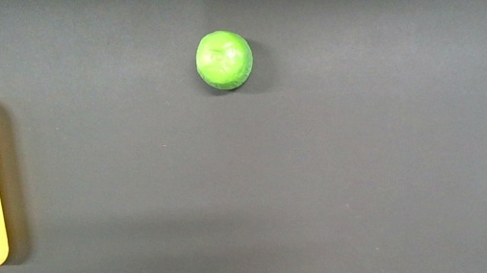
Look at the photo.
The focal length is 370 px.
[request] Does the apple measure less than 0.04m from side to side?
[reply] no
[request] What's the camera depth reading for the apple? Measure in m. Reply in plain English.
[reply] The camera is separated from the apple by 0.464m.
